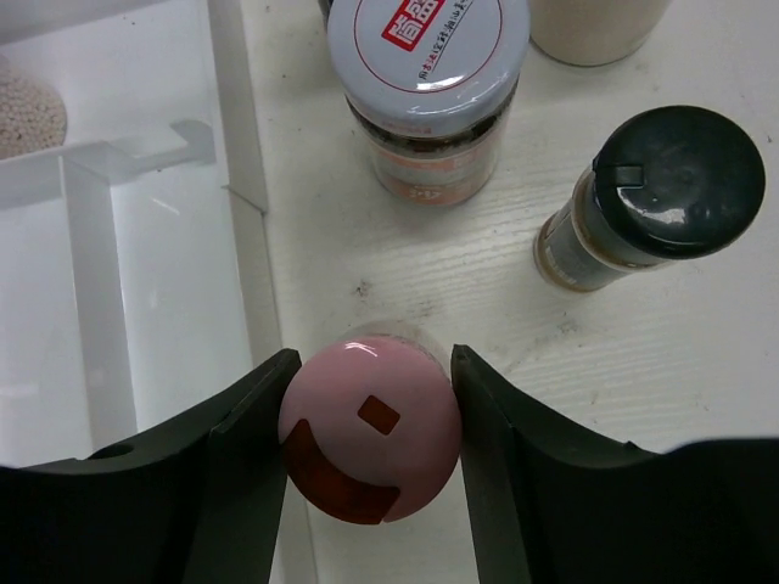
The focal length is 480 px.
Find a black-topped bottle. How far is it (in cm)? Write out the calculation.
Pixel: (672, 189)
Opposite edges: (622, 125), (665, 262)
Size in pixels = sqrt((665 - 622)^2 + (262 - 125)^2) = 144 px
Physical size: about 3.8 cm
Depth = focal length * physical size / size in pixels = 480 * 3.8 / 144 = 12.7 cm
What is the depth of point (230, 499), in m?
0.088
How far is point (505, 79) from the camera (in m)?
0.139
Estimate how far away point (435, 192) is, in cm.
20.4
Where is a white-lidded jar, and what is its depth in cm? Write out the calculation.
Pixel: (426, 67)
Opposite edges: (349, 102), (510, 102)
Size in pixels = 510 - 349 = 161 px
Physical size: about 5.1 cm
Depth = focal length * physical size / size in pixels = 480 * 5.1 / 161 = 15.2 cm
